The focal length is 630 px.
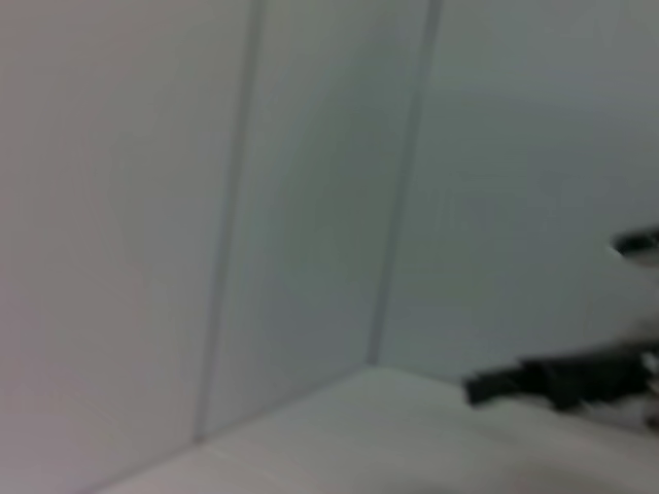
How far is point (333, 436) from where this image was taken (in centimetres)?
70.0

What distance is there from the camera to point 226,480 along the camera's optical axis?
0.578m

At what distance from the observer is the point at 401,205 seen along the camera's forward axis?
93.2cm

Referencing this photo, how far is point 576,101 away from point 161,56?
58.2cm

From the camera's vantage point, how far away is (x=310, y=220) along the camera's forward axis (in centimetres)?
71.1

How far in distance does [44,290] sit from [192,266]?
0.142 metres

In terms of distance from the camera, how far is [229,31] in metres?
0.538

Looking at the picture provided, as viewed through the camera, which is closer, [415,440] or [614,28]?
[415,440]

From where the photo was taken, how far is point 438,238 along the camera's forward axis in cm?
93.3

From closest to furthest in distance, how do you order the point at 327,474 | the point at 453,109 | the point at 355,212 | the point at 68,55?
the point at 68,55 < the point at 327,474 < the point at 355,212 < the point at 453,109

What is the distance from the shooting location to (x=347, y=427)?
0.733 meters

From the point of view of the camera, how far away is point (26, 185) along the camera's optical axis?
0.410 m

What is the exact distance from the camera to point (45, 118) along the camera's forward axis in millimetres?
413

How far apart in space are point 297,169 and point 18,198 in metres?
0.314

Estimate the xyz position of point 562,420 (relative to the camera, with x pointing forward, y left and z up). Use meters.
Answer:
(0.852, -0.323, -0.230)

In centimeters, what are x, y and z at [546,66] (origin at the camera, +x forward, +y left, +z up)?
(85.3, -30.2, 24.8)

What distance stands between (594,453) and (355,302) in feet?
1.122

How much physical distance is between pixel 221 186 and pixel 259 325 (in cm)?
17.1

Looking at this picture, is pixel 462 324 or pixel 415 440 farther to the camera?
pixel 462 324

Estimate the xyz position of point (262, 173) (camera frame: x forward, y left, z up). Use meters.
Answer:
(0.616, 0.059, 0.076)

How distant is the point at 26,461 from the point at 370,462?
1.091 feet

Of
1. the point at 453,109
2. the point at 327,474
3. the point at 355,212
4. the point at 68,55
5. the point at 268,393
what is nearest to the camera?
the point at 68,55

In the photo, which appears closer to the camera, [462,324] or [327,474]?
[327,474]
